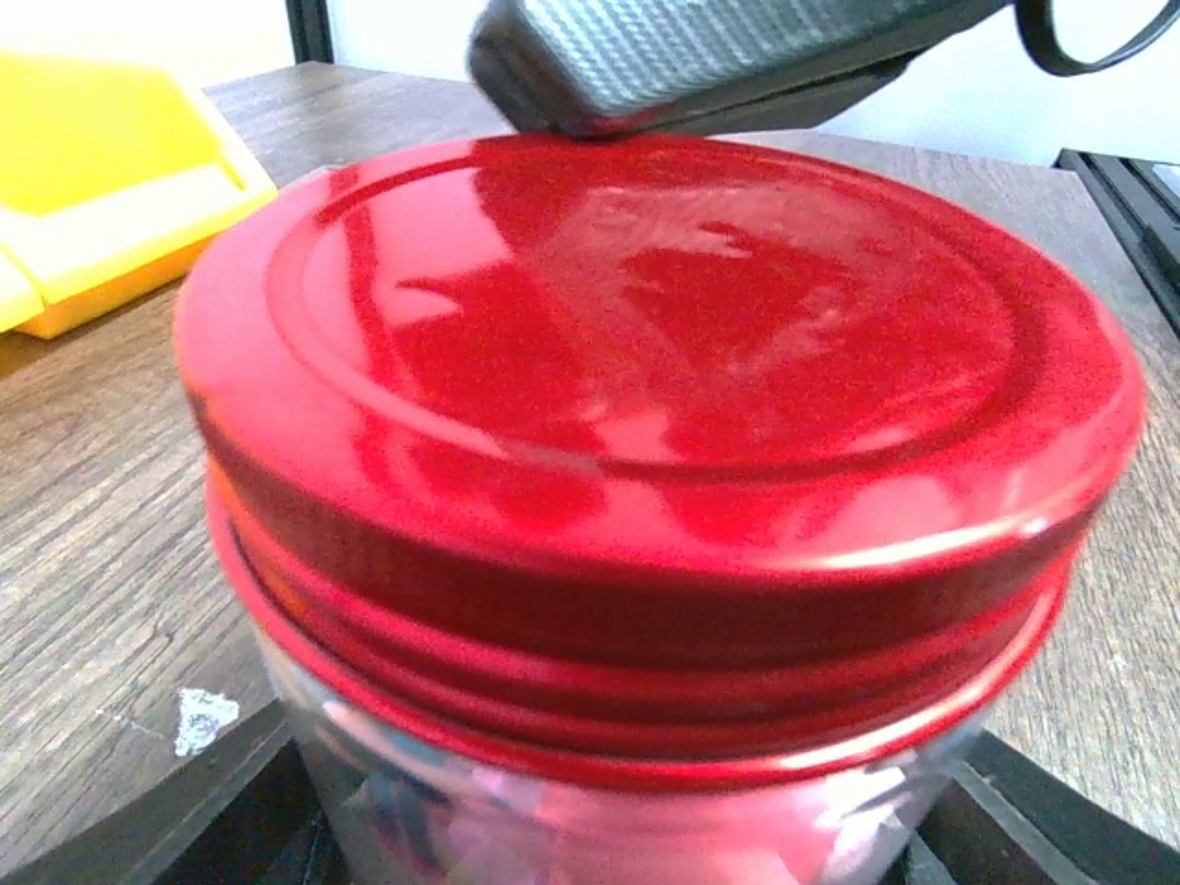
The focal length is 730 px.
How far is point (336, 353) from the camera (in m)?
0.05
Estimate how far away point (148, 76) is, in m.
0.31
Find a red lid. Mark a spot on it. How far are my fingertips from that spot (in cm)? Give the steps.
Where the fingertips would meet: pixel (602, 711), depth ≈ 9.5 cm
Red lid: pixel (657, 450), depth ≈ 4.5 cm
Ahead = object depth - fingertip depth = 4.5 - 9.5 = -5.0 cm
Right of the fingertips ≈ 0.3 cm
Down from the fingertips ≈ -3.5 cm
Total distance = sqrt(ahead^2 + right^2 + down^2) = sqrt((-5.0)^2 + 0.3^2 + (-3.5)^2) = 6.1 cm
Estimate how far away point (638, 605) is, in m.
0.04
